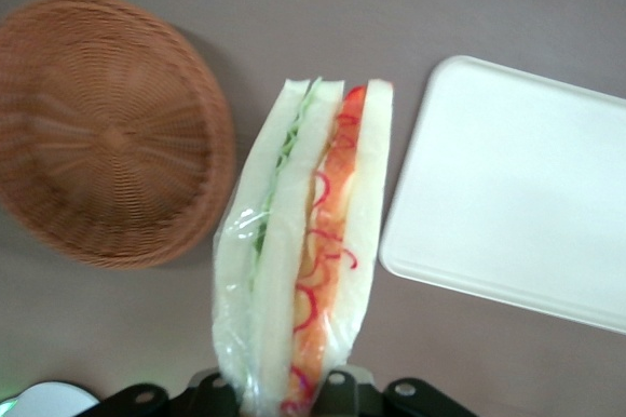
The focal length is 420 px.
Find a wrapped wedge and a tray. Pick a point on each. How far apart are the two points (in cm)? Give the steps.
Wrapped wedge: at (303, 267), depth ≈ 13.1 cm
Tray: at (530, 203), depth ≈ 49.8 cm
Offset across the image ≈ 24.1 cm
Depth offset = 49.8 - 13.1 = 36.7 cm
Straight-line distance = √(offset across the image² + depth offset²) = √(24.1² + 36.7²) = 43.9 cm
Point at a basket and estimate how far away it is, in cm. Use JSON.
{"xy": [98, 128], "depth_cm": 48.5}
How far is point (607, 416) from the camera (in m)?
0.578
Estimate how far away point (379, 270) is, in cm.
53.4
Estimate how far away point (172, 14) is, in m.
0.459
